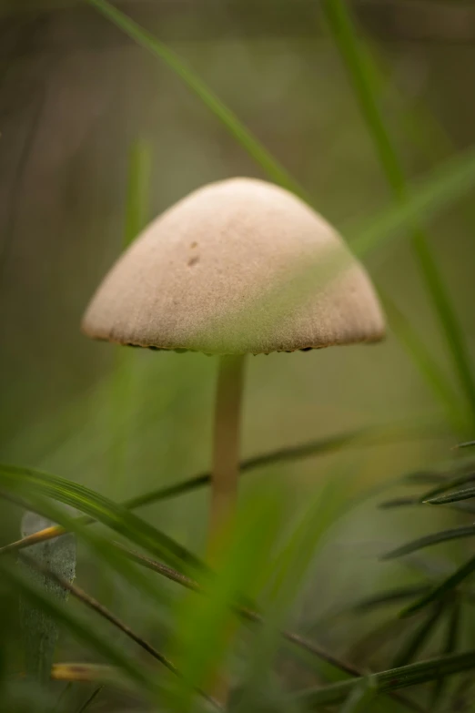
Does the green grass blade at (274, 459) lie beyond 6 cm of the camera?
Yes.
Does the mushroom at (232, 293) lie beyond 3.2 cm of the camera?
Yes.
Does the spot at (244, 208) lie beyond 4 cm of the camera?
Yes.
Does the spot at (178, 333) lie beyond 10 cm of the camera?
No.
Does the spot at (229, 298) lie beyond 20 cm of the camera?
No.
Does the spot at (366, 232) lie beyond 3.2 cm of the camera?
Yes.
